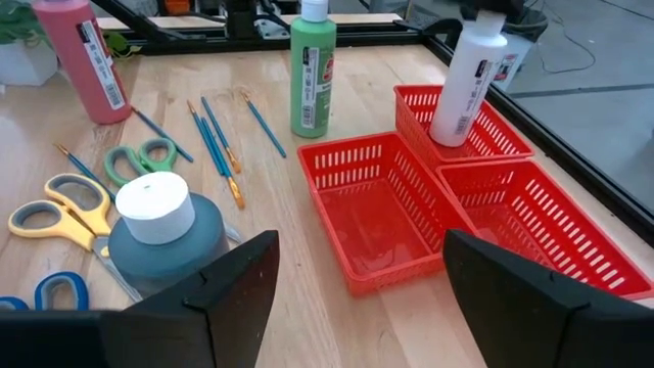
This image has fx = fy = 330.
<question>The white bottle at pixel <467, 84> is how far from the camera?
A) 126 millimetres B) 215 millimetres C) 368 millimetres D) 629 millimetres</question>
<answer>C</answer>
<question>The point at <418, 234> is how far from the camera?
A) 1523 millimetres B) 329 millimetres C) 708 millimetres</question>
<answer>B</answer>
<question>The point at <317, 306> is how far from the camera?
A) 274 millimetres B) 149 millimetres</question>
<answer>A</answer>
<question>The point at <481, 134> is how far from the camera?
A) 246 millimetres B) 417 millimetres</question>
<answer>B</answer>
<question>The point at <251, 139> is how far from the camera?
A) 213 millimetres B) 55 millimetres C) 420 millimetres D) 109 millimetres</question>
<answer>C</answer>
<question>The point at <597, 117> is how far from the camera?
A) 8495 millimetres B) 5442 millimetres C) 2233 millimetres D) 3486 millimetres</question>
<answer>C</answer>
